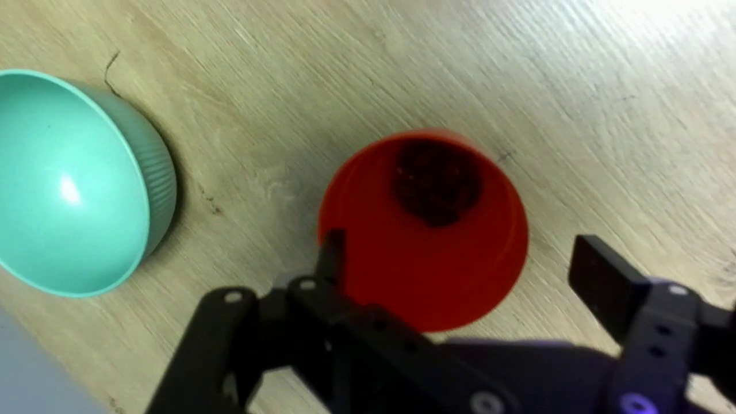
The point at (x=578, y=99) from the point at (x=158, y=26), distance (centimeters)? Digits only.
28.2

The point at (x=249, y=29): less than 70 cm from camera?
yes

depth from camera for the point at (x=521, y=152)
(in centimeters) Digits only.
26.8

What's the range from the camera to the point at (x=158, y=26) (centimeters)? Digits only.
29.4

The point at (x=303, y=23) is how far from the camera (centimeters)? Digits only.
27.3

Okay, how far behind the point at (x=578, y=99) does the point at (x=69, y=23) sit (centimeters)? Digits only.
5.4

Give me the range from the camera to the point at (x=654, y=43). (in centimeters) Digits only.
23.7

